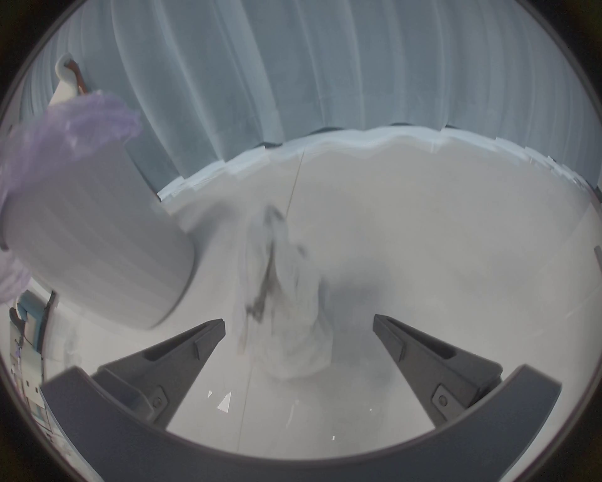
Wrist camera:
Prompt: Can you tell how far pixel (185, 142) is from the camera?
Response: 16.4in

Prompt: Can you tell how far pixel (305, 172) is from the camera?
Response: 12.4in

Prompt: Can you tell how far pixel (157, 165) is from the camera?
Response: 18.6in

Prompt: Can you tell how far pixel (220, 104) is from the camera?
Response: 12.6in

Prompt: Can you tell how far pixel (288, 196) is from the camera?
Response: 10.7in

